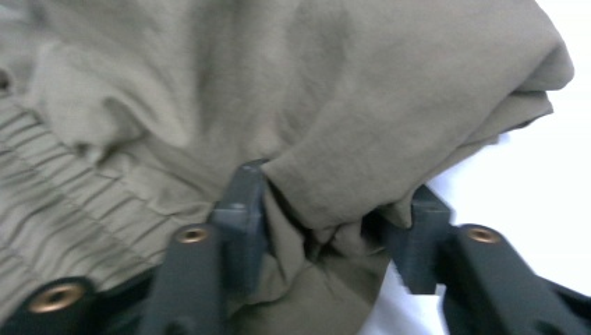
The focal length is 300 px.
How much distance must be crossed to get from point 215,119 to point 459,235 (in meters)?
0.095

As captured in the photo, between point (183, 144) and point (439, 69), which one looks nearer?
point (439, 69)

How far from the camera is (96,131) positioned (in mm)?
137

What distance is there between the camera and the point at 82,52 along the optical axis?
0.154 m

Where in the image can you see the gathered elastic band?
(63, 203)

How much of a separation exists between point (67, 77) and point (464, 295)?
0.630ft

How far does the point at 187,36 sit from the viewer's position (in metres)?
0.113

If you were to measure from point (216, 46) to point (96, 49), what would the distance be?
0.078m

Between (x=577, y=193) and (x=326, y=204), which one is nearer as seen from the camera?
(x=326, y=204)

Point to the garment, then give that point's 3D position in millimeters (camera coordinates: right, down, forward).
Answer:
(363, 126), at (18, -11, 80)

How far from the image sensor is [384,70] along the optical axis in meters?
0.080

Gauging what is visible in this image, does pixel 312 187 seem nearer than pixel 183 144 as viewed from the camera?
Yes

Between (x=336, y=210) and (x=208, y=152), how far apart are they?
2.50 inches

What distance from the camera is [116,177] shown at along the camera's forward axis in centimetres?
14.0

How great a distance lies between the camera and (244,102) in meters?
0.118

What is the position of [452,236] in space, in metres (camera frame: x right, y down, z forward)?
(0.037, 0.016, 0.070)

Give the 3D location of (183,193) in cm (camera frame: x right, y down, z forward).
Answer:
(-4.8, 1.1, 13.1)

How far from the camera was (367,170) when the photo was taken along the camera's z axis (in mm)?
82

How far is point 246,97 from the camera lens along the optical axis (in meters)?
0.117
